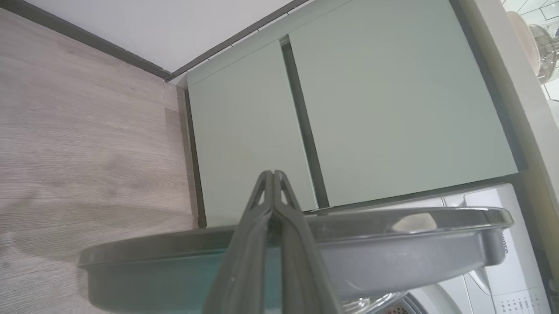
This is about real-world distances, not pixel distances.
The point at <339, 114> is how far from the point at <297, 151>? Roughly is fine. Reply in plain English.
They're about 6 inches apart.

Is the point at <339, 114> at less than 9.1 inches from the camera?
nope

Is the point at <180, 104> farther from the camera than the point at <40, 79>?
yep

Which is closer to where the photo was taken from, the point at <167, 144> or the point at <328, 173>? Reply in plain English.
The point at <328, 173>, it seems.

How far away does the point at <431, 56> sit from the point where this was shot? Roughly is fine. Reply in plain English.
Estimated at 18 inches.

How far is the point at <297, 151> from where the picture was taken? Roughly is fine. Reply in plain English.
Roughly 22 inches from the viewpoint.

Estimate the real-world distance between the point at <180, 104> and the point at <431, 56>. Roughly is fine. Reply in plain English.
Straight line: 34 inches.

